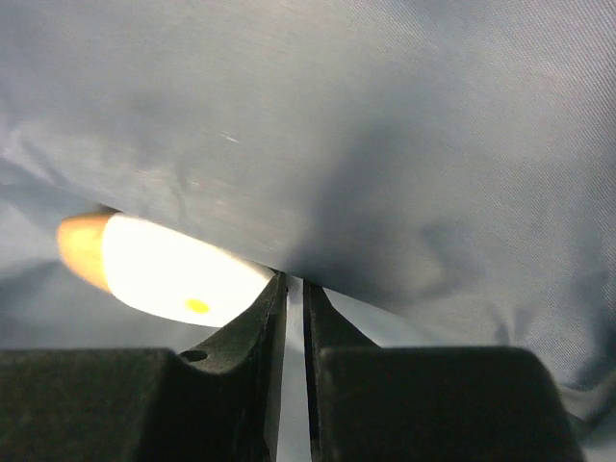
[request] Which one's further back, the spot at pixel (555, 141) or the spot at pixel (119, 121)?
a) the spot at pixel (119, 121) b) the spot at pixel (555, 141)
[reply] a
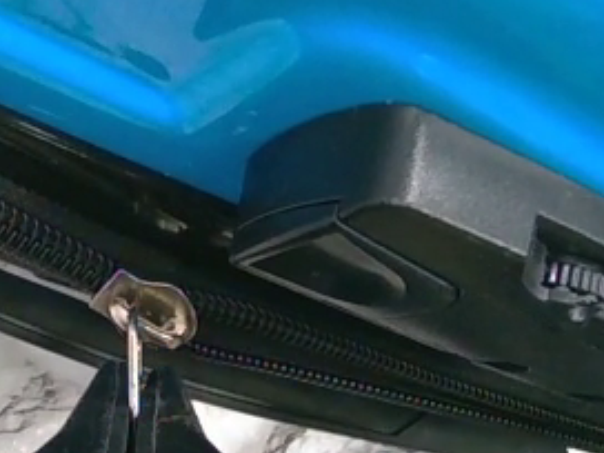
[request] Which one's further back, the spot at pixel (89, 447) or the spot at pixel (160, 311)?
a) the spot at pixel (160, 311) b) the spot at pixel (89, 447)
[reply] a
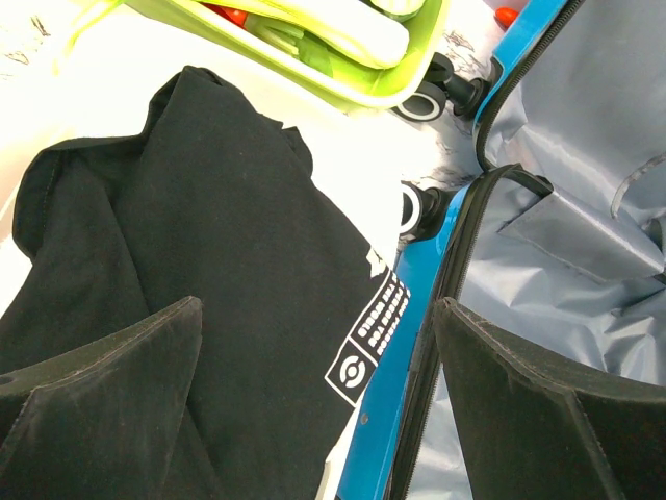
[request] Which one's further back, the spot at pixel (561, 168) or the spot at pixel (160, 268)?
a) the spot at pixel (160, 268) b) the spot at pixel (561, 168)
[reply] b
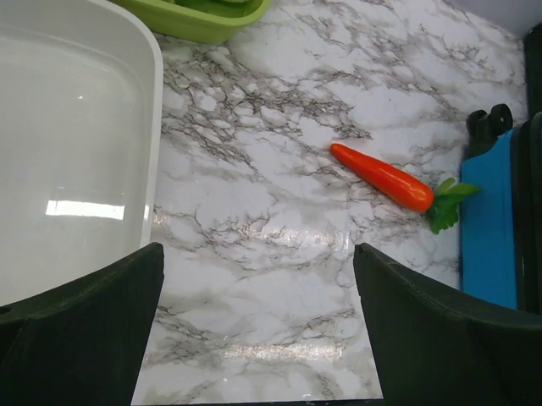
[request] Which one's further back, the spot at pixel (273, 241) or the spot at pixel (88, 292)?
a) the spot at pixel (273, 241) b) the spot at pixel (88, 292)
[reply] a
